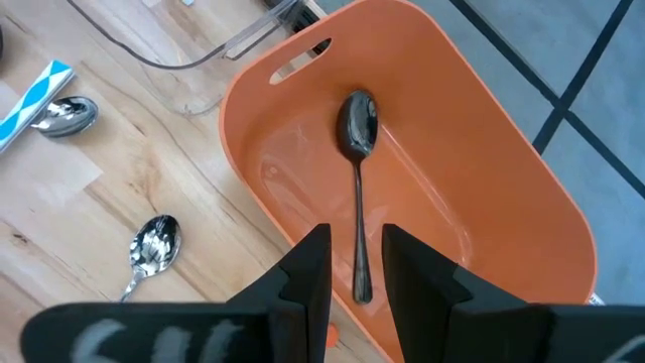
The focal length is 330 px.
1. How far forward, along the gripper's axis, is the orange bin seen at <484, 160> from the tips of the jaws, in cm?
18 cm
2. The dark-handled spoon seen at <359, 172>: how far in front of the fingers, along the direction the hand points, in cm?
21 cm
3. The dark-handled spoon seen at <359, 172> sideways from the fingers: how far, in cm?
2 cm right
4. Exercise: find the lateral displacement from the fingertips to the orange bin seen at <484, 160>. Give it in cm.
13 cm right
